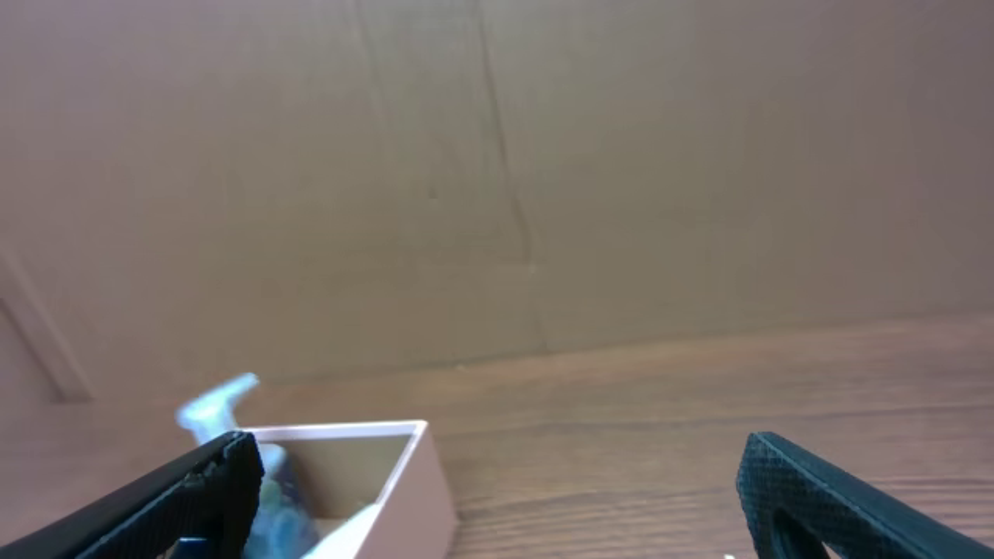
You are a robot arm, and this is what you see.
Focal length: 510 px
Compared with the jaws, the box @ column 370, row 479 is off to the left.
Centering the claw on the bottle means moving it 0.162 m to the left and 0.271 m down.
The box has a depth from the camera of 0.427 m.
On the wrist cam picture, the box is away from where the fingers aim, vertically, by 0.262 m down.
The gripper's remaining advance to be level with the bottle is 0.198 m.
